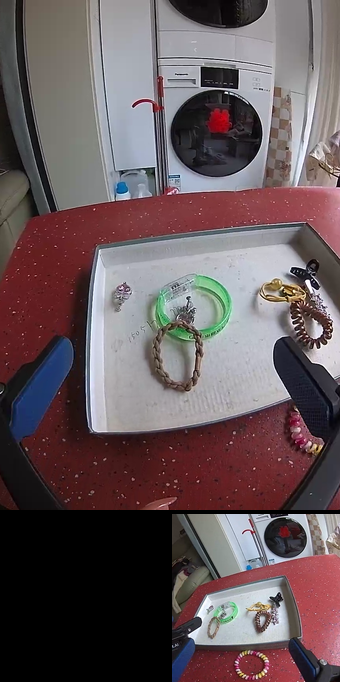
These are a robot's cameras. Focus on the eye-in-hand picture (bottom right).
Q: How far away does the red table at column 335, row 619 sit from the point where this was shot?
(A) 97 millimetres (B) 207 millimetres (C) 46 millimetres
A: B
Q: How far back from the lens is the grey tray at column 296, row 610?
(A) 130 millimetres (B) 228 millimetres
A: B
Q: Could you tell me how far apart the spot at pixel column 224, row 544 and the spot at pixel column 197, row 548 really are?
(A) 505 millimetres (B) 191 millimetres (C) 310 millimetres (D) 823 millimetres
A: C
Q: Is the spot at pixel column 182, row 584 nearer the camera than the spot at pixel column 208, row 618, or is it the reverse?
(A) the spot at pixel column 182, row 584 (B) the spot at pixel column 208, row 618
A: B
Q: Report the depth value at the spot at pixel column 321, row 590.
(A) 139 millimetres (B) 285 millimetres (C) 588 millimetres
A: B
